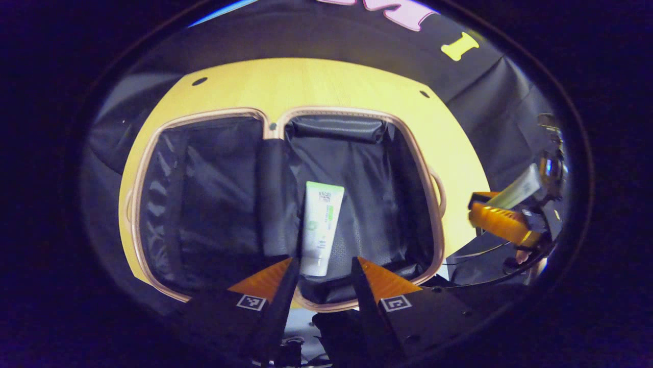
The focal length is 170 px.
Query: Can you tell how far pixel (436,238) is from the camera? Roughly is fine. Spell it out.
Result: eighteen centimetres
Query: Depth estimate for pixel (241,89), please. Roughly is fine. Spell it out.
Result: twenty-seven centimetres
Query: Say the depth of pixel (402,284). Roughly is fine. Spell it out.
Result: eight centimetres
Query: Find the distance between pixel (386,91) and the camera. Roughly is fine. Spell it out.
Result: forty-one centimetres
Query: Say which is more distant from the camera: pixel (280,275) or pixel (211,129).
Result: pixel (211,129)
